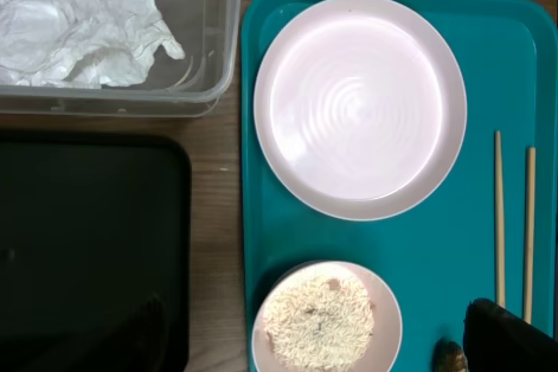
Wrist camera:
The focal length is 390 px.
Q1. up or down in the picture so the gripper points at the bowl near (380, 359)
A1. down

Q2. Tell me whether the bowl near (380, 359) sits left of the fingers. Answer yes or no.
A2. No

Q3. Compared with the jaws, is the plate near (359, 97) on the left or the right?
A3. right

Q4. Estimate how far from the lens the bowl near (380, 359) is. [mm] A rough figure will do. Leave out the unit.
A4. 321

